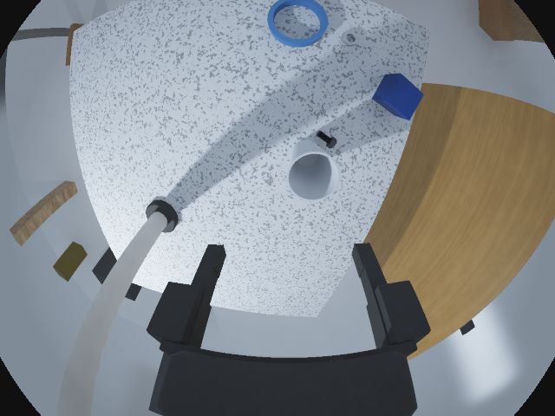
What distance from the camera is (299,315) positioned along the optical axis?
2.263 feet

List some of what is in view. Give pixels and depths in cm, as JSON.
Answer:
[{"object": "cup", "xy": [311, 172], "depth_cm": 33.2}, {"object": "bolt", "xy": [327, 139], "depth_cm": 31.7}, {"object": "cube", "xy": [398, 95], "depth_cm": 22.7}, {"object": "nut", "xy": [352, 35], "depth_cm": 21.7}]

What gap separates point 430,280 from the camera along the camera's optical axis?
50.9 cm

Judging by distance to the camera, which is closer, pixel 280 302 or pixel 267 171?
pixel 267 171

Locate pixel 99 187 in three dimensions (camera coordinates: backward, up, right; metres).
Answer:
(-0.397, 0.059, -0.513)

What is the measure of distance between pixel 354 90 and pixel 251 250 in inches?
16.67

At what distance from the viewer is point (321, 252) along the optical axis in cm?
48.7

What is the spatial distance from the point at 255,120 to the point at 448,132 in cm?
68.1

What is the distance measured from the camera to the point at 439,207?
529 mm

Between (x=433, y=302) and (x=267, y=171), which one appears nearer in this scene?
(x=267, y=171)

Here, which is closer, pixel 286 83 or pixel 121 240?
pixel 286 83

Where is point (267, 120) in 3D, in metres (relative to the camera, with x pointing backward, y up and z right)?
(-0.316, 0.153, -0.017)

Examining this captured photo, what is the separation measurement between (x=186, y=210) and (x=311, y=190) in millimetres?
301

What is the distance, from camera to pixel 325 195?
0.27 metres

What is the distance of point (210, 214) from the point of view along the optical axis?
0.43m

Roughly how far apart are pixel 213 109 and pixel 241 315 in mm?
2488

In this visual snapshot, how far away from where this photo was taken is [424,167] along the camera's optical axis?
2.039ft

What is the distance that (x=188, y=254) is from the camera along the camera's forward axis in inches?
20.21
